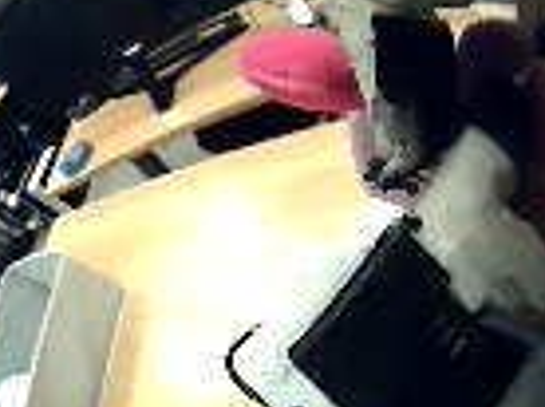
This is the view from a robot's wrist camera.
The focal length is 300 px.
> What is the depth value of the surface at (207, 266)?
Roughly 490 mm.
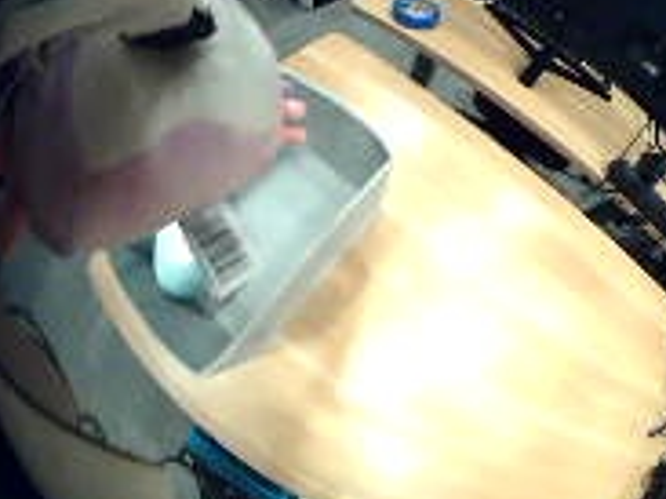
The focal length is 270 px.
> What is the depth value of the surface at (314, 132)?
Roughly 437 mm.
